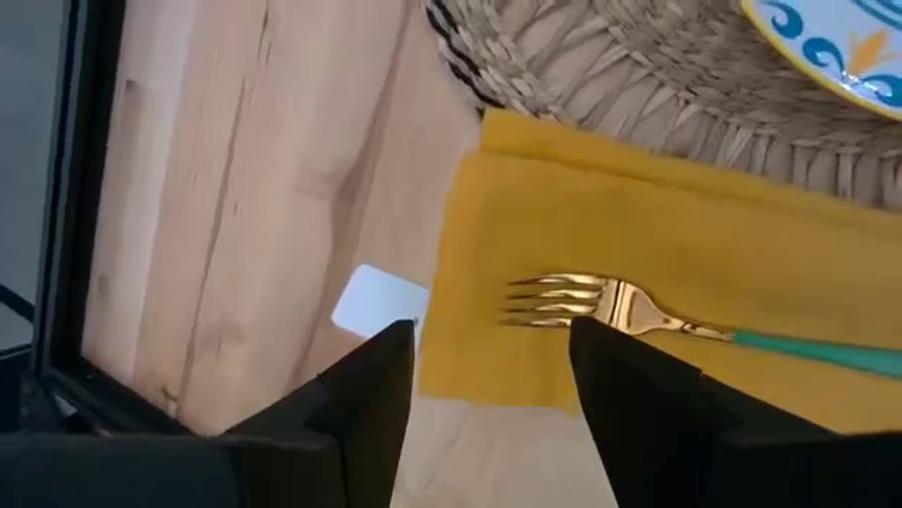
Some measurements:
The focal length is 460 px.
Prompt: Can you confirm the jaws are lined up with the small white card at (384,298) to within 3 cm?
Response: No

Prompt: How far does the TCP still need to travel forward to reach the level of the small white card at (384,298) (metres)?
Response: About 0.126 m along the axis.

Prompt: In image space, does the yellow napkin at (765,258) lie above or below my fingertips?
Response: The yellow napkin at (765,258) appears above the fingertips in the camera image.

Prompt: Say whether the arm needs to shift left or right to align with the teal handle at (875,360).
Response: From what I can see, right.

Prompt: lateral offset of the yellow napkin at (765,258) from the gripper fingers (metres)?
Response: My estimate is 0.105 m right.

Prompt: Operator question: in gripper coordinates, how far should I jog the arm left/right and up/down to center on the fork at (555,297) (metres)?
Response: To line the gripper up with the fork at (555,297) in its own frame, it should move 0.033 m right and 0.028 m down.

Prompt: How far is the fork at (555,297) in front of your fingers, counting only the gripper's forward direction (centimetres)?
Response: Estimated 8.4 cm.

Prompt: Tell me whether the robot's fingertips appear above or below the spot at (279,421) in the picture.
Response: In the picture, the robot's fingertips are above the spot at (279,421).

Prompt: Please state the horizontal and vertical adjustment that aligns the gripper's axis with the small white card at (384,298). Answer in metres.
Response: Move the gripper 0.049 m left and 0.049 m down.

